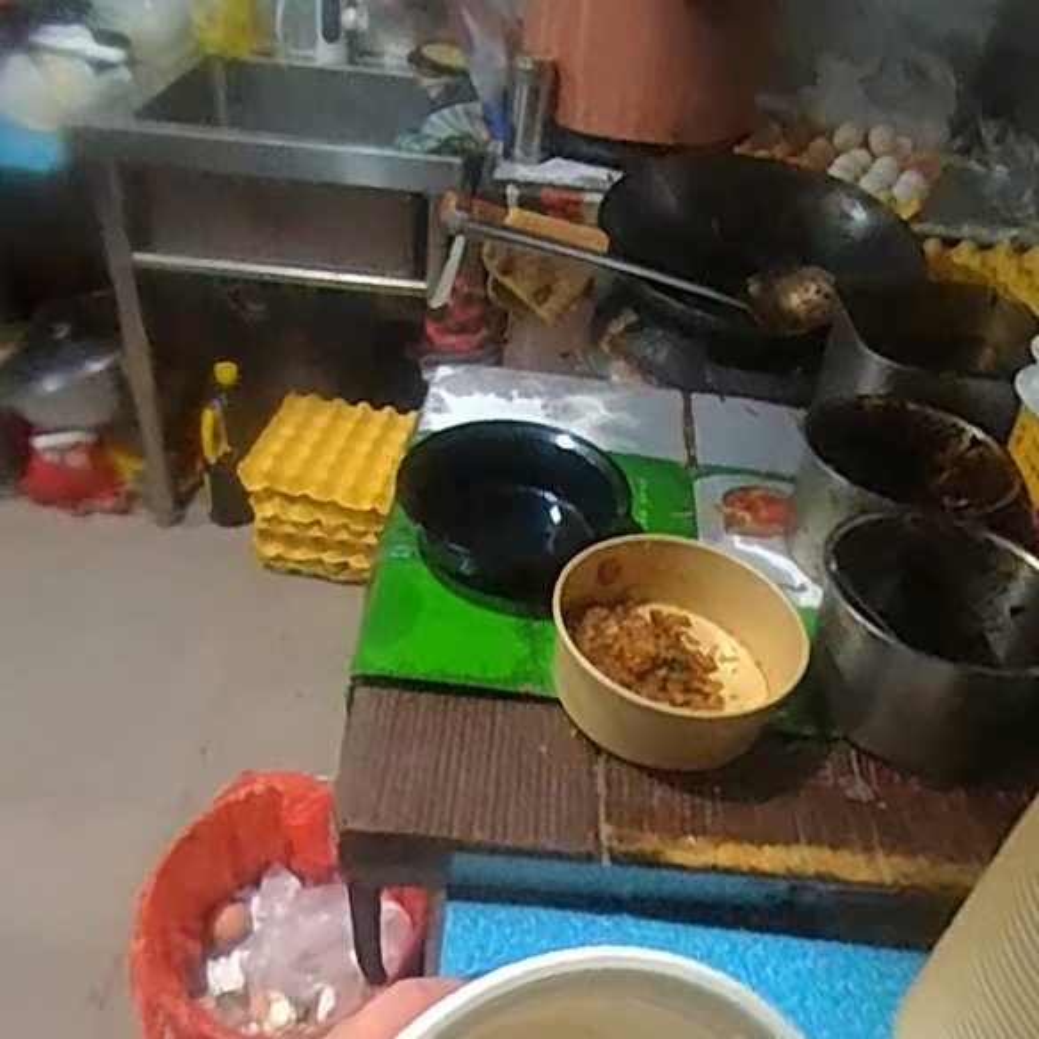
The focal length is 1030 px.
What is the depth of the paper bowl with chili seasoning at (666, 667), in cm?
66.9
